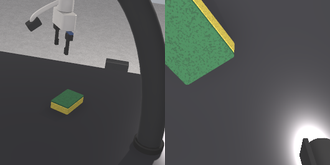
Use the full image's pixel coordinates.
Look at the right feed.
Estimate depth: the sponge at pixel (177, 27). The range from the camera to the sponge at pixel (177, 27) is 24.2 cm.
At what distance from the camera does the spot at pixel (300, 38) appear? Measured from the camera, the spot at pixel (300, 38) is 28.7 cm away.
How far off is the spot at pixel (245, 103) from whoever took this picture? The image puts the spot at pixel (245, 103) at a depth of 34.0 cm.
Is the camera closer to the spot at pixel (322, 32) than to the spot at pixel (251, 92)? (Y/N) Y
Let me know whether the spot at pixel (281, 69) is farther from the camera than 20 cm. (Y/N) Y
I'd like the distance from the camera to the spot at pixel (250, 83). The distance between the camera and the spot at pixel (250, 83) comes out to 32.1 cm.
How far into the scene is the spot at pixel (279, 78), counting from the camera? The distance from the camera to the spot at pixel (279, 78) is 31.8 cm.
